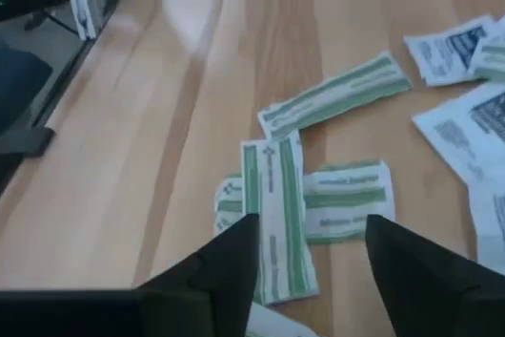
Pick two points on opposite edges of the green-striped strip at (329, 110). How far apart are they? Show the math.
Real size ≈ 8.2 cm
Endpoints: (270, 133), (408, 81)
Size in the image = √((408 - 270)² + (133 - 81)²) = 147 px
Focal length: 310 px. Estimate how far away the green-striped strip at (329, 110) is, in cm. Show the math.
Depth = focal length × real size / size in the image = 310 × 8.2 / 147 = 17.3 cm
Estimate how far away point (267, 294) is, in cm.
13.1
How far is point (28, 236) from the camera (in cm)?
19.1
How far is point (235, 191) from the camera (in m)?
0.16
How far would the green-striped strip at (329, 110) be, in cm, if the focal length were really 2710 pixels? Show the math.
Depth = focal length × real size / size in the image = 2710 × 8.2 / 147 = 151.2 cm
